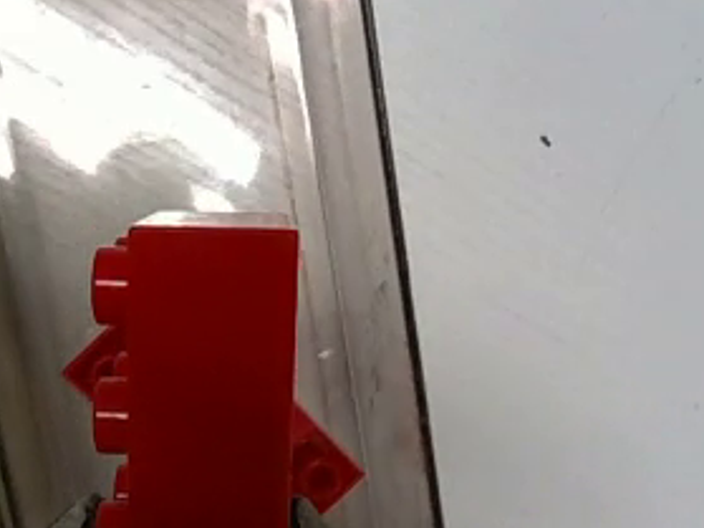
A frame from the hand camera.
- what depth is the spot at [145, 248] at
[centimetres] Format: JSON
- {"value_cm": 10.9}
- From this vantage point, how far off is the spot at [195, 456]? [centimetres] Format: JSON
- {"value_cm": 11.2}
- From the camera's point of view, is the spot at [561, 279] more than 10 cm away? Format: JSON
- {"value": true}
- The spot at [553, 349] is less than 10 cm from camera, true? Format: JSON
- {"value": false}
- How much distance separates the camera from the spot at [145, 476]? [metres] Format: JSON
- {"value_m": 0.112}
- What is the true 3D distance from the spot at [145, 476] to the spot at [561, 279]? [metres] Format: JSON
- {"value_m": 0.156}
